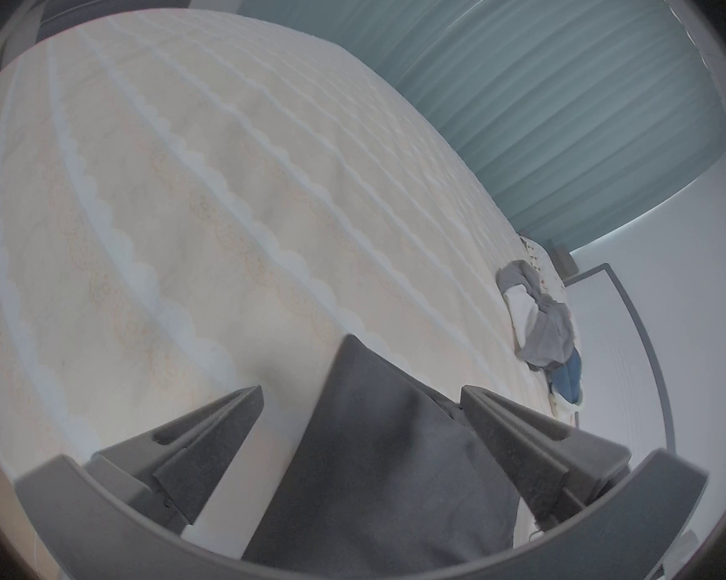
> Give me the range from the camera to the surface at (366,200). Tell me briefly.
Approximately 22.6 centimeters.
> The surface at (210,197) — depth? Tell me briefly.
Approximately 11.9 centimeters.
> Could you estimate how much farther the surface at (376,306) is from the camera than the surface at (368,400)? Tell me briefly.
About 4.9 centimeters further away.
